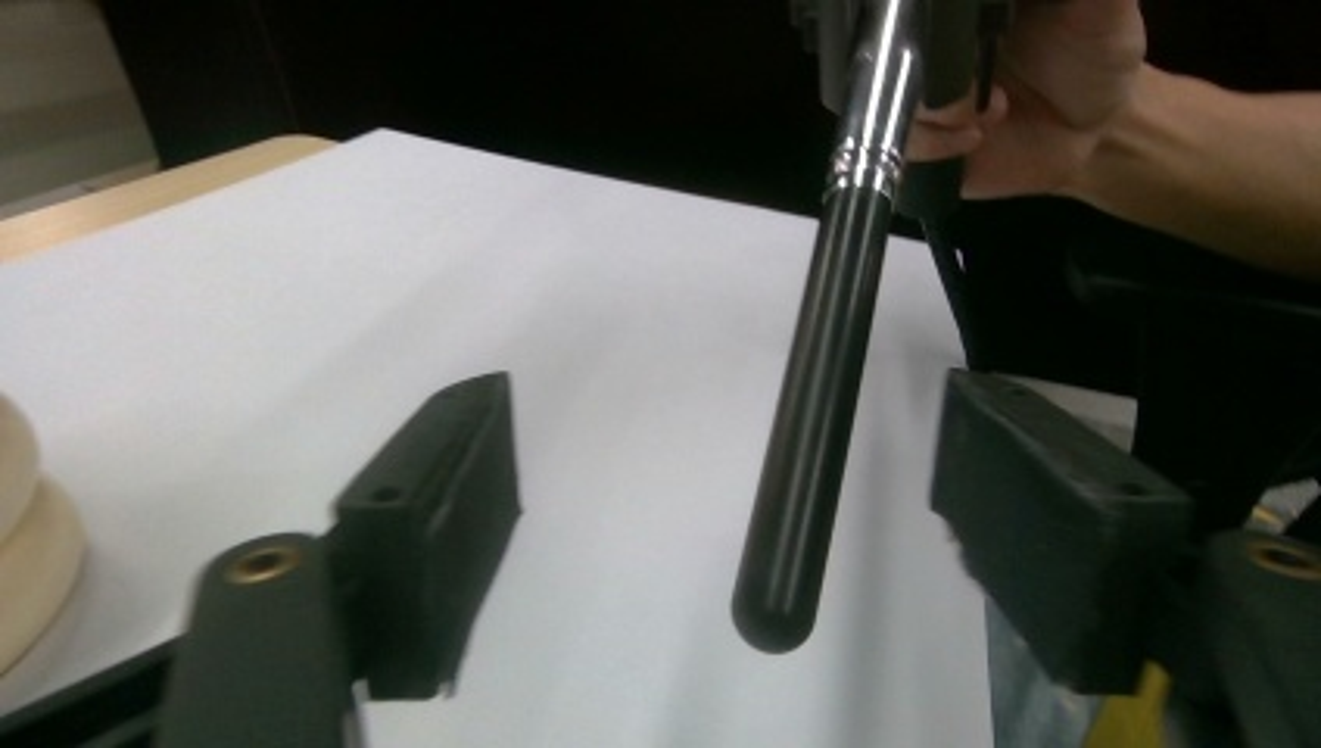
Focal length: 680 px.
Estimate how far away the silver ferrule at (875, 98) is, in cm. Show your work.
Actual size ~ 1.2 cm
Edges: (848, 93), (915, 106)
Size in the image = sqrt((915 - 848)**2 + (106 - 93)**2) = 68 px
Depth = focal length * actual size / size in the image = 680 * 1.2 / 68 = 12.0 cm
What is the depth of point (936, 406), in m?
0.338
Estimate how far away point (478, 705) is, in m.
0.191
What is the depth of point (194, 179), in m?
0.514
